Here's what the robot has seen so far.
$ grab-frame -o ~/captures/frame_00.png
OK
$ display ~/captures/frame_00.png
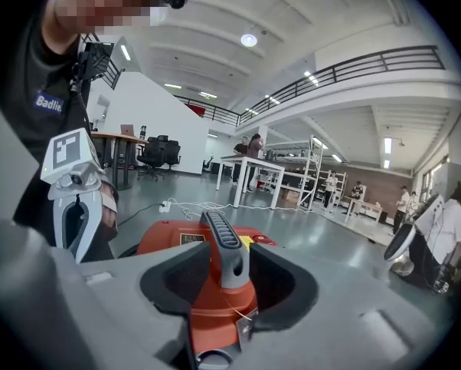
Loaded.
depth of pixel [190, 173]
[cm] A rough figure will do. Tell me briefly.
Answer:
About 393 cm from the camera.
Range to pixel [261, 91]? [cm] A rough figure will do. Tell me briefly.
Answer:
Looks like 478 cm.
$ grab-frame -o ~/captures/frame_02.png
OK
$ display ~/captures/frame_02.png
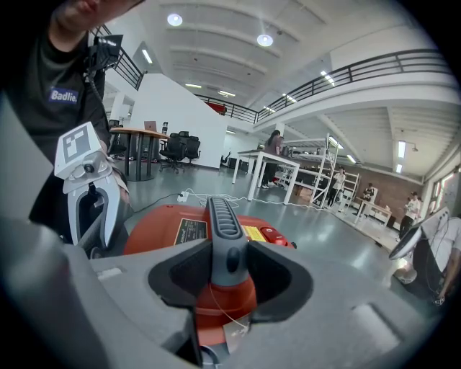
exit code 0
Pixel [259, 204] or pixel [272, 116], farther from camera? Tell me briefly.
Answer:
Pixel [272, 116] is farther.
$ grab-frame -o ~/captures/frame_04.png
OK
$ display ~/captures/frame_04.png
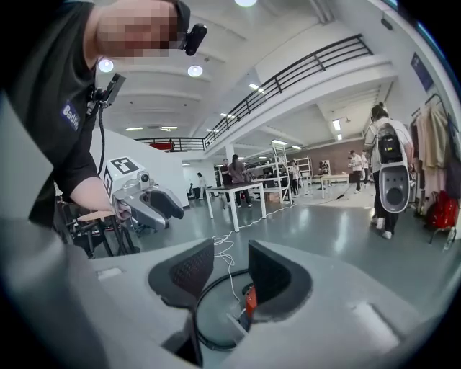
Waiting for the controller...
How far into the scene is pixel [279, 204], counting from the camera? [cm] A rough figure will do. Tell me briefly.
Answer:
Its depth is about 255 cm.
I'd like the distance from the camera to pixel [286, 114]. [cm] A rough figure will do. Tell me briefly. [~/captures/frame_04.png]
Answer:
Close to 210 cm.
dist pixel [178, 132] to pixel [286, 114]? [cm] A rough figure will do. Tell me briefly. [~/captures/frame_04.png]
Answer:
Estimated: 732 cm.
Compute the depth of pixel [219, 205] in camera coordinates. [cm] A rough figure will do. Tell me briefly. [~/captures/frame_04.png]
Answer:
Looks like 350 cm.
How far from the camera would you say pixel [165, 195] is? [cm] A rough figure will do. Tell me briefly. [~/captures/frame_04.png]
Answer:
I'd estimate 22 cm.
